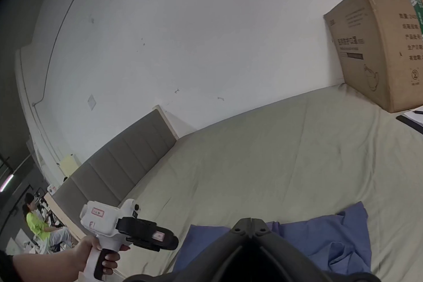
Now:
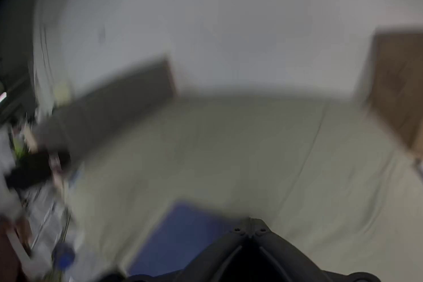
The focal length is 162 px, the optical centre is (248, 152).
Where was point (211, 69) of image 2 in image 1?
[200, 108]
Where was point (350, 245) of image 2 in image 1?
[353, 205]
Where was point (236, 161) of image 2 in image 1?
[239, 174]
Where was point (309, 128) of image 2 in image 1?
[294, 127]
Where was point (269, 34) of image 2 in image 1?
[239, 60]
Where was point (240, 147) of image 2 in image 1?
[240, 163]
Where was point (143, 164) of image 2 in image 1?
[163, 202]
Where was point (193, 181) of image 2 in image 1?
[208, 200]
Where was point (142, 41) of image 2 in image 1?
[132, 100]
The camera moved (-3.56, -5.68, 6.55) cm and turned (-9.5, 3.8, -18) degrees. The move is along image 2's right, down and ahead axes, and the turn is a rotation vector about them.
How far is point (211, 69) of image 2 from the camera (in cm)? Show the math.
Same point in image 1: (200, 108)
Lens distortion: too large to triangulate
Estimated depth ≈ 111.4 cm
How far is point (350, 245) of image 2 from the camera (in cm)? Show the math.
Same point in image 1: (353, 205)
Lens distortion: too large to triangulate
Estimated depth ≈ 23.1 cm
